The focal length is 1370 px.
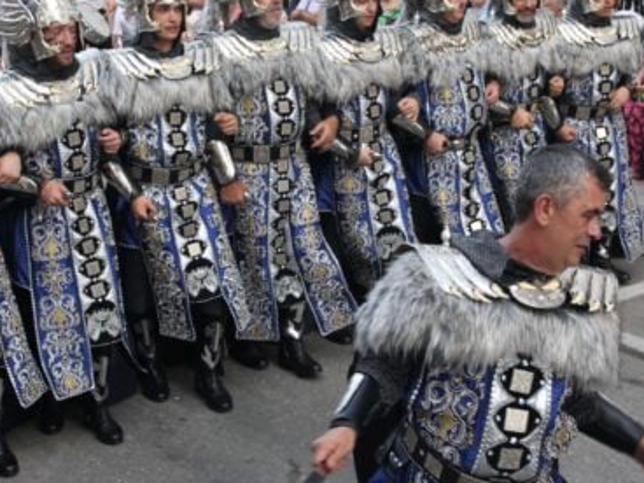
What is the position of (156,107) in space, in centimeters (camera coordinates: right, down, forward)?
(-75, -61, 625)

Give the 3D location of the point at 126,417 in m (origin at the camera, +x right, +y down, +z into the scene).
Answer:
(-0.94, 0.85, 6.62)

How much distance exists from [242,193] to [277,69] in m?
0.63

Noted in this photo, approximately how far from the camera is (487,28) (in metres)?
7.33

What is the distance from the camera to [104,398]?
251 inches

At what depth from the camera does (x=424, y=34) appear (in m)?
7.10

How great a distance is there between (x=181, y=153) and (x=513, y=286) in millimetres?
3176

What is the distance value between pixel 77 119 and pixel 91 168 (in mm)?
256

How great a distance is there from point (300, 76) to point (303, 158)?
0.43 meters

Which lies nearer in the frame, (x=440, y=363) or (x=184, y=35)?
(x=440, y=363)

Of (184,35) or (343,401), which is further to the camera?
(184,35)

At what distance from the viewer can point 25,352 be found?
6.07m

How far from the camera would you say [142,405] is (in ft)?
22.1

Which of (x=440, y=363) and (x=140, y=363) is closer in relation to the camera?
(x=440, y=363)

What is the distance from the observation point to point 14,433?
6.49 meters

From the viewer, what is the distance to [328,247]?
6947 mm

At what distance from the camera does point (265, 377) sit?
275 inches

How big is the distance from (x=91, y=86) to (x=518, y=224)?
10.2 ft

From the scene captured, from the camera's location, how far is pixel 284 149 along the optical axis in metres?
6.72

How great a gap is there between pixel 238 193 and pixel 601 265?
251 cm

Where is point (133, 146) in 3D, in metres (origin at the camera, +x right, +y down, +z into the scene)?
(-0.86, -0.44, 6.30)
